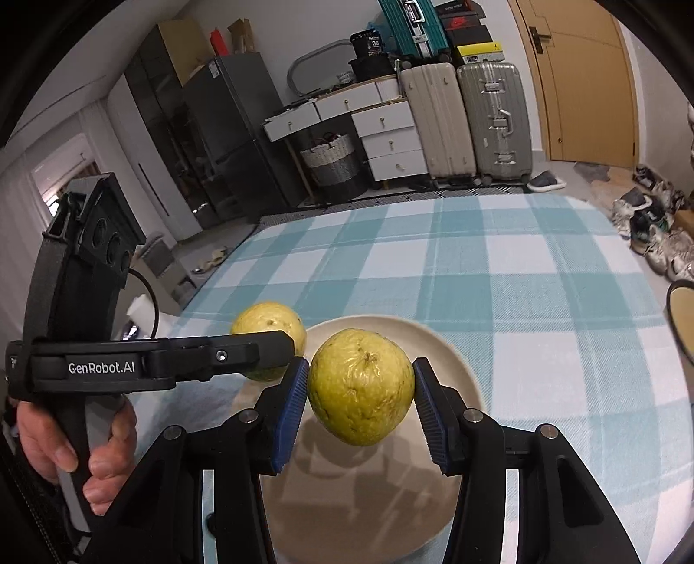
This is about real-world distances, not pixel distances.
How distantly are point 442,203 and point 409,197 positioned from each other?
1203 mm

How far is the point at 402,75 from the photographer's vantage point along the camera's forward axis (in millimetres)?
1026

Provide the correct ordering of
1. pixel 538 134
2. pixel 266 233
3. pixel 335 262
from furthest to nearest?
pixel 538 134
pixel 266 233
pixel 335 262

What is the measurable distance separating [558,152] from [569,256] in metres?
1.96

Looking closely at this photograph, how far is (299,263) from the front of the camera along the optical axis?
39.0 cm

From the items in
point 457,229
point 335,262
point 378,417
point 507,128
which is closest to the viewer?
point 378,417

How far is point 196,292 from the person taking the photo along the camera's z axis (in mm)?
1589

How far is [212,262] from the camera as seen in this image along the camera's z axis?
1.75 metres

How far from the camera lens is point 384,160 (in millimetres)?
1467

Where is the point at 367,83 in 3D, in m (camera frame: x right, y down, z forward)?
(0.042, -1.218, 1.129)

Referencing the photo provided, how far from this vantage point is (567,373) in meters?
0.15

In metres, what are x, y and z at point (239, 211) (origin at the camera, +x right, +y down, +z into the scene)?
(-1.128, -0.836, 2.226)

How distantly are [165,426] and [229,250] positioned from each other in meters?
1.87

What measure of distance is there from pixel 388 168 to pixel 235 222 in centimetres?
163.9

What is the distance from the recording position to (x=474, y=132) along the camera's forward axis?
1143 millimetres

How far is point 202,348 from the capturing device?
0.10 metres

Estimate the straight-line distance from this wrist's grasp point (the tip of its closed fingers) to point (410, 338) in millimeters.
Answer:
85

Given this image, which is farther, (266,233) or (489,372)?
(266,233)

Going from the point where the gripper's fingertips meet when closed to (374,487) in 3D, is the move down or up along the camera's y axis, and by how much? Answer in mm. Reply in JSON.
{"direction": "down", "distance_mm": 86}

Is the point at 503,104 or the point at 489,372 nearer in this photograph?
the point at 489,372

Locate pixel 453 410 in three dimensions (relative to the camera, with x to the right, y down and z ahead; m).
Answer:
(0.030, 0.035, 0.075)

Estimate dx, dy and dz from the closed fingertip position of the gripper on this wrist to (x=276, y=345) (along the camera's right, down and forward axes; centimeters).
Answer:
(-4.7, -1.2, 1.0)

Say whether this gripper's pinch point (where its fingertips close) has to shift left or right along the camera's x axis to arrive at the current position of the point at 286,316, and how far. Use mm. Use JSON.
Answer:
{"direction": "left", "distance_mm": 46}

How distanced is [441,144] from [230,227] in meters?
2.04

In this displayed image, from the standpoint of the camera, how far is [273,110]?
1609 mm

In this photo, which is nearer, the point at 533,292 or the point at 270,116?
the point at 533,292

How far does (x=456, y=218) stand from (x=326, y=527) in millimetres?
376
